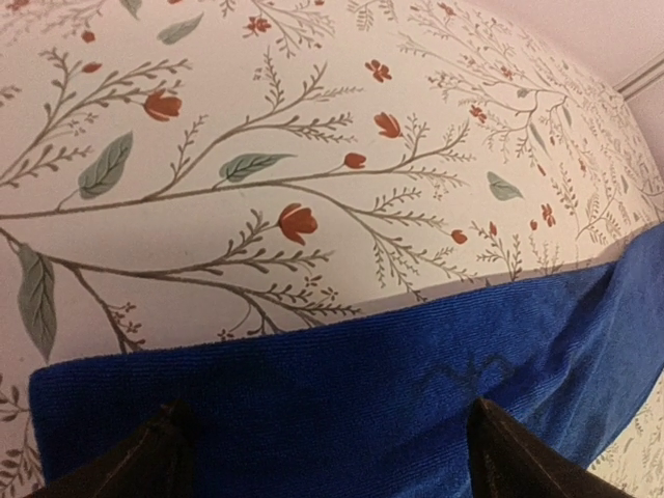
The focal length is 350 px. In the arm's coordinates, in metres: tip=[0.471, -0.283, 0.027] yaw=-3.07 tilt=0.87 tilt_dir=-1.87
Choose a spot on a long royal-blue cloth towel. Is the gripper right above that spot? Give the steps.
Long royal-blue cloth towel: at (351, 409)
Spot straight below the gripper: (311, 416)
Error right in the image ≈ 0.014 m
Error up in the image ≈ 0.002 m
Image right, in the arm's axes = (cos(yaw), sin(yaw)) = (cos(-3.07), sin(-3.07)) = (-0.997, -0.072)
Image up, in the arm's axes = (-sin(yaw), cos(yaw)) = (0.072, -0.997)
Move = error right × image right + error up × image up = 0.014 × (-0.997, -0.072) + 0.002 × (0.072, -0.997) = (-0.014, -0.003) m
Goal = tip + move = (0.471, -0.283) + (-0.014, -0.003) = (0.457, -0.286) m
Length of the move = √((-0.014)² + (-0.003)²) = 0.014 m
Lined up (within 0.02 m)? 0.014 < 0.02, so yes
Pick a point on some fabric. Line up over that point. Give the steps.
Fabric: at (448, 158)
Spot straight below the gripper: (311, 416)
Error right in the image ≈ 0.077 m
Error up in the image ≈ 0.121 m
Image right, in the arm's axes = (cos(yaw), sin(yaw)) = (cos(-3.07), sin(-3.07)) = (-0.997, -0.072)
Image up, in the arm's axes = (-sin(yaw), cos(yaw)) = (0.072, -0.997)
Move = error right × image right + error up × image up = 0.077 × (-0.997, -0.072) + 0.121 × (0.072, -0.997) = (-0.068, -0.126) m
Goal = tip + move = (0.471, -0.283) + (-0.068, -0.126) = (0.403, -0.409) m
Length of the move = √((-0.068)² + (-0.126)²) = 0.143 m
Lined up already (within 0.02 m)? 0.143 ≥ 0.02, so no
